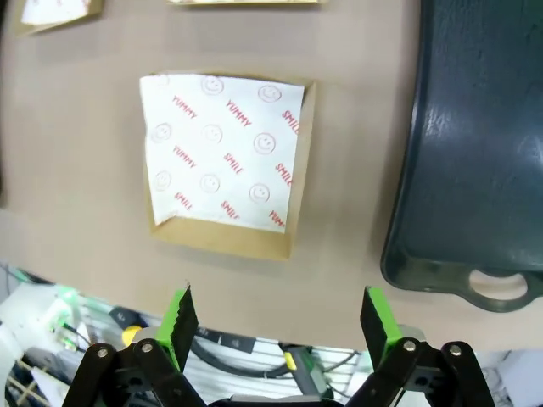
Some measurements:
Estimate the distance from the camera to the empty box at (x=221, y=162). 25.5 cm
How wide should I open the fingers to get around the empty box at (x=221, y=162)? 13.1 cm
